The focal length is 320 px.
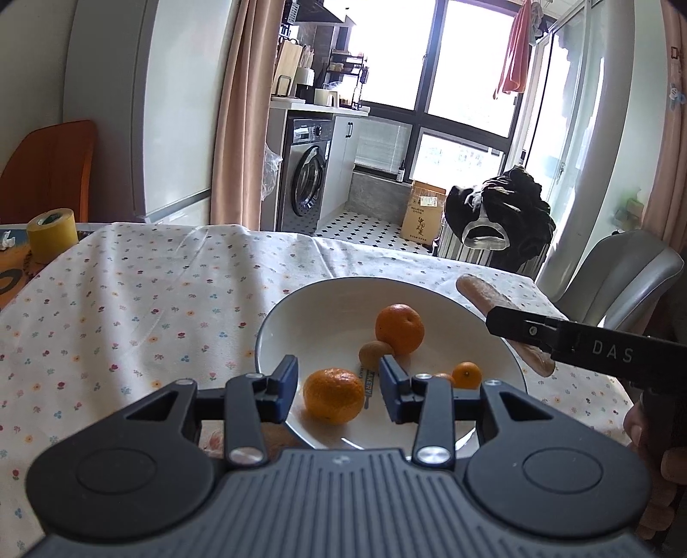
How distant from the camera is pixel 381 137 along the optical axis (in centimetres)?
257.9

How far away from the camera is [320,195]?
207.8 cm

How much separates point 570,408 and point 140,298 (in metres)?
0.445

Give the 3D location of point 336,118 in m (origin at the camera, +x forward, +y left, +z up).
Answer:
(1.912, 0.017, 1.116)

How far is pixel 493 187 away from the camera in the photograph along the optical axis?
42.11 inches

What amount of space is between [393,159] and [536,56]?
61.48 inches

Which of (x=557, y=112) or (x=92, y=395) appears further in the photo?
(x=557, y=112)

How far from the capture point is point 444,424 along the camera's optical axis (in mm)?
70

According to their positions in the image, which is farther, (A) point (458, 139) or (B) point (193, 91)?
(A) point (458, 139)

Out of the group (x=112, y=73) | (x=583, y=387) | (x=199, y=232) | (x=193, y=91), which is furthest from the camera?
(x=193, y=91)

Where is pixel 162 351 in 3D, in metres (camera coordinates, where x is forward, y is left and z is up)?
(0.228, 0.145, -0.053)

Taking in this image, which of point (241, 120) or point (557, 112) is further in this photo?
point (557, 112)

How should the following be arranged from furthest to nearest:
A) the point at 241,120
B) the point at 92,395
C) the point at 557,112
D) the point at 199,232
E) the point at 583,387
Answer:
the point at 557,112, the point at 241,120, the point at 199,232, the point at 583,387, the point at 92,395

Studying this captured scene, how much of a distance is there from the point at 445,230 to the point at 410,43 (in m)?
2.038

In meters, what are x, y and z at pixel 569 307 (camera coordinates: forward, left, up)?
(1.007, -0.900, -0.081)

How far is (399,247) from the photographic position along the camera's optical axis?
2.328 m

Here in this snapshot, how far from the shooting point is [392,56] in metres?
2.203

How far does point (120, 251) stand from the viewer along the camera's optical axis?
341 millimetres

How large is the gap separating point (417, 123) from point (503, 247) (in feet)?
6.012

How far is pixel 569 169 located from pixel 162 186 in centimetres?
163.5

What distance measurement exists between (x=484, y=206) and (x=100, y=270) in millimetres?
1164

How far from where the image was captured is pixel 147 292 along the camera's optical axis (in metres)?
0.286

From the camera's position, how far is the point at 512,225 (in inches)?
39.99
